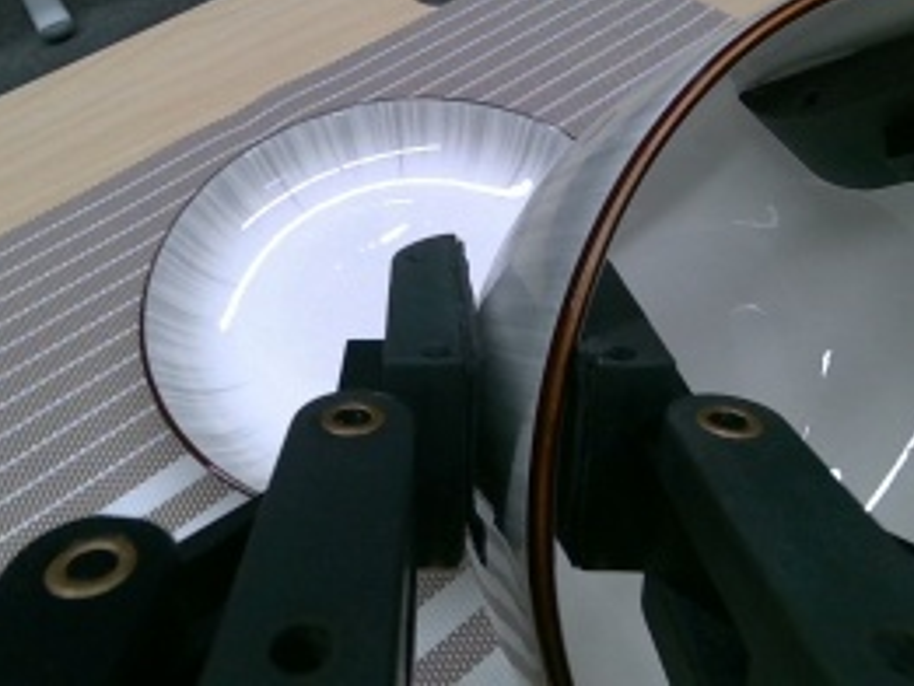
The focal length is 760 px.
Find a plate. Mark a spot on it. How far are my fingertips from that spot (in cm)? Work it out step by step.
Where the fingertips would meet: at (495, 317), depth ≈ 11.4 cm
Plate: at (386, 173), depth ≈ 32.6 cm
Ahead = object depth − fingertip depth = 32.6 − 11.4 = 21.2 cm
Right of the fingertips ≈ -2.8 cm
Down from the fingertips ≈ -4.7 cm
Straight-line distance = √(ahead² + right² + down²) = √(21.2² + (-2.8)² + (-4.7)²) = 21.9 cm
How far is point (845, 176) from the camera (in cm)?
10.0
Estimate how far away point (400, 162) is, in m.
0.326
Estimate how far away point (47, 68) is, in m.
1.538
